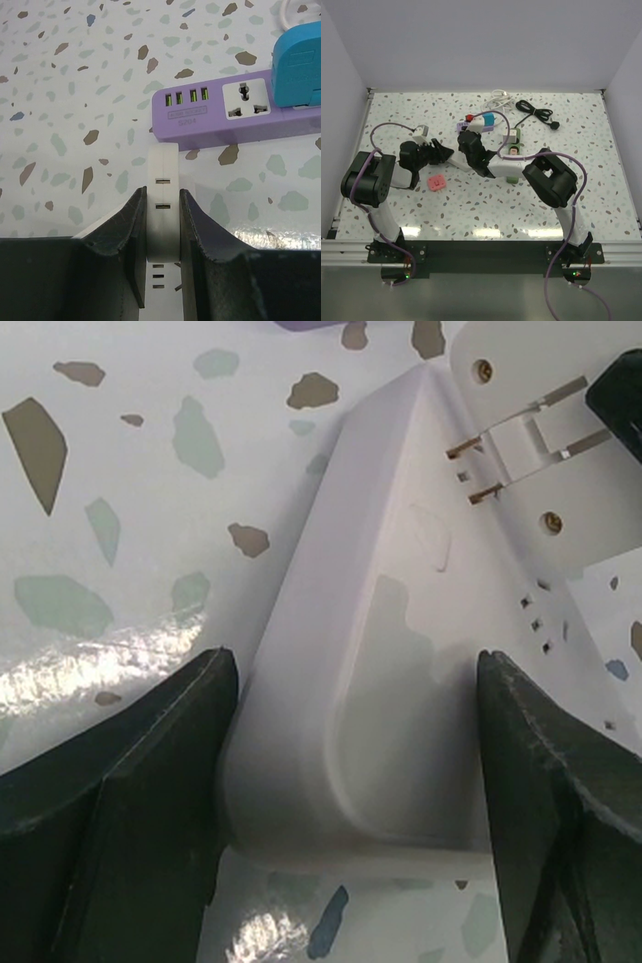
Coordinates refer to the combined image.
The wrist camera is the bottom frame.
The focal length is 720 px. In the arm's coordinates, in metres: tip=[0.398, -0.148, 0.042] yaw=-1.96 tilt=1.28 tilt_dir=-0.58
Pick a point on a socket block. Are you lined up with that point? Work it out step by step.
Socket block: pixel (382, 615)
Going straight down, the gripper lands at: (353, 664)
Gap right in the image: about -0.003 m
Gap up in the image: about 0.006 m
Image right, in the arm's axes = (cos(yaw), sin(yaw)) = (cos(-1.96), sin(-1.96)) = (-0.379, -0.925)
Image up, in the arm's axes = (-sin(yaw), cos(yaw)) = (0.925, -0.379)
Move = gap right * image right + gap up * image up = -0.003 * (-0.379, -0.925) + 0.006 * (0.925, -0.379) = (0.007, 0.001) m
Target = tip + move = (0.398, -0.148) + (0.007, 0.001) = (0.405, -0.147) m
Distance to move = sqrt(0.007^2 + 0.001^2) = 0.007 m
Lined up (within 0.02 m)? 0.007 < 0.02, so yes
